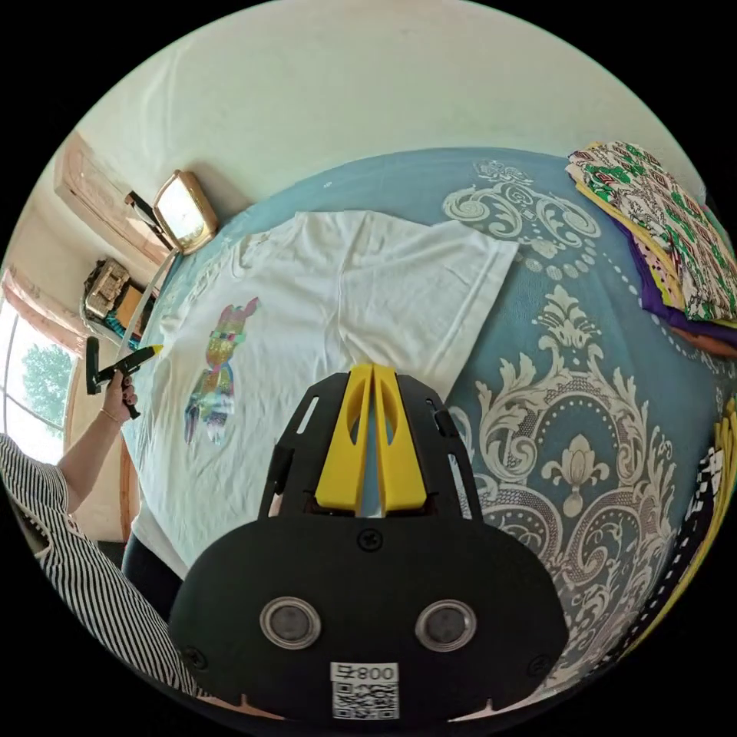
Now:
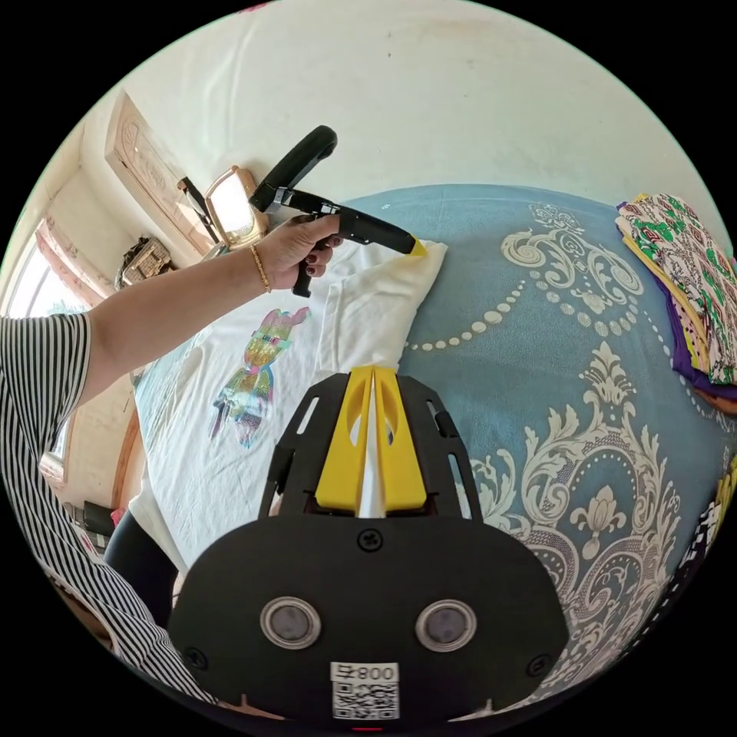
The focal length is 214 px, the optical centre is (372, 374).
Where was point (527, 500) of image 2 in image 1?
[489, 458]
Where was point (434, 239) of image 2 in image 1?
[373, 208]
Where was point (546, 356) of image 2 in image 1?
[494, 306]
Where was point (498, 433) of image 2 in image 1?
[447, 390]
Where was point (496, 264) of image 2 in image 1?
[437, 223]
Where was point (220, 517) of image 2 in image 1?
[208, 517]
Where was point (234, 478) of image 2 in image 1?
[213, 477]
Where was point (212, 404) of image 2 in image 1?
[184, 411]
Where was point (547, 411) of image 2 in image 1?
[499, 362]
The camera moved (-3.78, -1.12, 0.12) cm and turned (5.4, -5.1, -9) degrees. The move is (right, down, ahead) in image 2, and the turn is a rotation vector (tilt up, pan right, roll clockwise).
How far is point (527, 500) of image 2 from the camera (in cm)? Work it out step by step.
Match in image 1: (489, 458)
Lens distortion: too large to triangulate
Estimated depth ≈ 13.6 cm
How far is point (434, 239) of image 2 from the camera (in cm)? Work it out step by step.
Match in image 1: (373, 208)
Lens distortion: too large to triangulate
Estimated depth ≈ 34.7 cm
